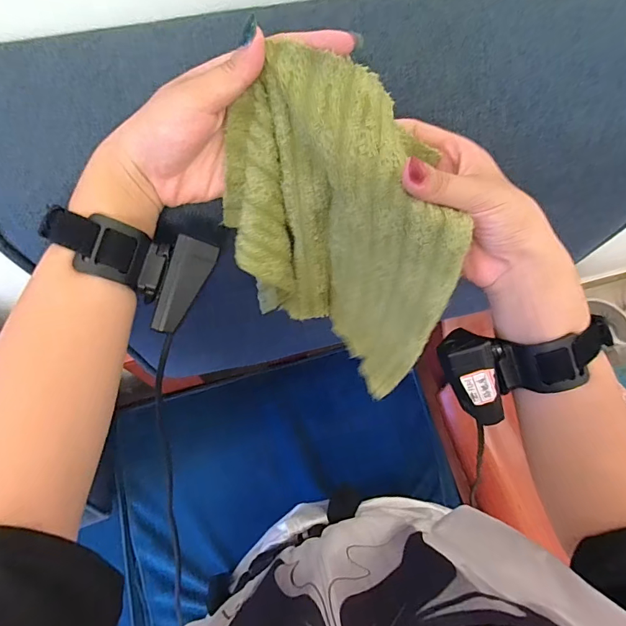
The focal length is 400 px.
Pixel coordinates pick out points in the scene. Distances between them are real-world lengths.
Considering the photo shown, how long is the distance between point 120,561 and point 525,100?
0.952 meters

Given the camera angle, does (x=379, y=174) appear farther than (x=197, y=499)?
No

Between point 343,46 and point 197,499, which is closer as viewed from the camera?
point 343,46

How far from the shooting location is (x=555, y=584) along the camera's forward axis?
284 mm

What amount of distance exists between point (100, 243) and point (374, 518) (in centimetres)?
33.8

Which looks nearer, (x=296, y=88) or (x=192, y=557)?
(x=296, y=88)

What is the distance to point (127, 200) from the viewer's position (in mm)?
248

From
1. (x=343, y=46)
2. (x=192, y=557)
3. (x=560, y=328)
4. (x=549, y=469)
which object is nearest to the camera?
(x=343, y=46)

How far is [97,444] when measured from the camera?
0.255 m

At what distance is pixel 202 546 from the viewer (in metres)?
0.810

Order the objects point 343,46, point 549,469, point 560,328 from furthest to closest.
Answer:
point 549,469
point 560,328
point 343,46

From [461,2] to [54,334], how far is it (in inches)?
14.20

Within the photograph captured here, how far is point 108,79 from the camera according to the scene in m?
0.258

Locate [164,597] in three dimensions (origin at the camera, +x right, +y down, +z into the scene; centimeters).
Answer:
(-28.7, 55.2, 78.3)

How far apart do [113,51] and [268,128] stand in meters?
0.115

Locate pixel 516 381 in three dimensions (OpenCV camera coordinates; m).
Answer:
(0.144, 0.049, 0.286)

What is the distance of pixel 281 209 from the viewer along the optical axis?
27.7 cm

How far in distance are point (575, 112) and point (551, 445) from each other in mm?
262

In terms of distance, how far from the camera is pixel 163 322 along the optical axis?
0.278m

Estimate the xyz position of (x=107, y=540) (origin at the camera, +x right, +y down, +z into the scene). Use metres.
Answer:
(-0.386, 0.427, 0.758)

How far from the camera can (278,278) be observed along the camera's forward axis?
0.296 metres

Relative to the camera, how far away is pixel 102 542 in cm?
74.5

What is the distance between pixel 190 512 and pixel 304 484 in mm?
240
